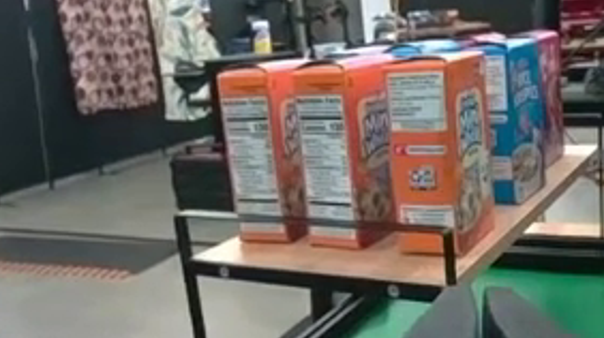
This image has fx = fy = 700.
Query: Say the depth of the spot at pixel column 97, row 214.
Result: 185.0in
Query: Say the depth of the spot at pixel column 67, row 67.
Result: 222.4in
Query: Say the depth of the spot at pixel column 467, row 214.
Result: 16.8in
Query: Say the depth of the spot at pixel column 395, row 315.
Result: 27.8in
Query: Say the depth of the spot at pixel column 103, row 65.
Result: 229.7in
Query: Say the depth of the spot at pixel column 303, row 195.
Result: 19.1in
